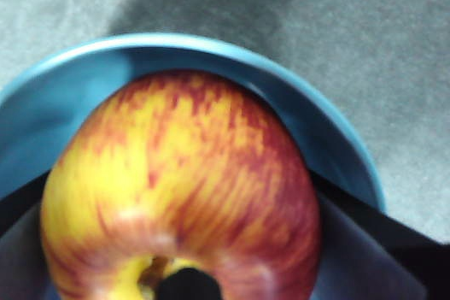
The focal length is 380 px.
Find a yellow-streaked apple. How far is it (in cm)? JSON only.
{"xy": [177, 180], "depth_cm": 7.3}
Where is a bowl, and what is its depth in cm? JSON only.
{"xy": [15, 120], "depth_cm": 11.5}
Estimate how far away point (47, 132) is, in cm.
13.5
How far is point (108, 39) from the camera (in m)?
0.09
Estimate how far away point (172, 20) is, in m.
0.14
